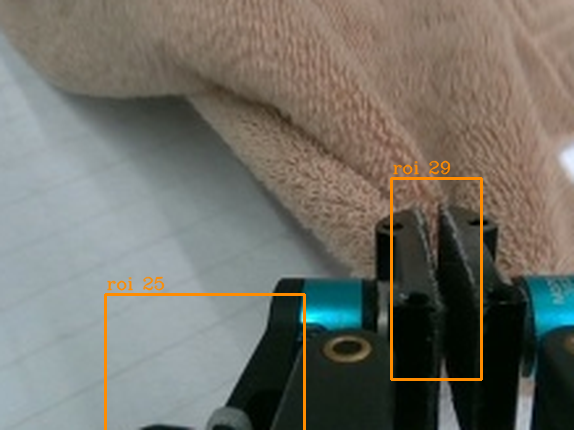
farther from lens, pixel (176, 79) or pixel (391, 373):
Pixel (176, 79)
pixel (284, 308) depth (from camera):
0.087 meters
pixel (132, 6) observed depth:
0.185 meters
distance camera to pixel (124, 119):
0.241 meters
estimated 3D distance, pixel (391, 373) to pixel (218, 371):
0.125 meters
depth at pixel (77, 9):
0.210 meters
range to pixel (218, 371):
0.182 meters
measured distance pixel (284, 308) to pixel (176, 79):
0.119 meters
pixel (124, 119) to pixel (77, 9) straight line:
0.045 meters
